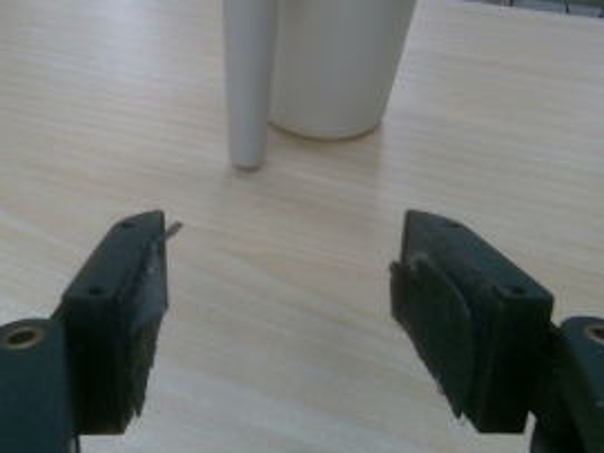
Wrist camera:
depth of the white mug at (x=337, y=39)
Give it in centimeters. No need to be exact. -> 21 centimeters or so.
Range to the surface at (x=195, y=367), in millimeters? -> I'd say 152 millimeters.
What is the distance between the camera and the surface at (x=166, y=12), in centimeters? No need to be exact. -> Approximately 36 centimeters.
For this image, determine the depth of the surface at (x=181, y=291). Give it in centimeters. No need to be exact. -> Roughly 17 centimeters from the viewpoint.
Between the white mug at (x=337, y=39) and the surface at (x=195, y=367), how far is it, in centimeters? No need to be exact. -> It comes to 15 centimeters.
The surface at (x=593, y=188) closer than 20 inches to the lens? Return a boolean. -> True
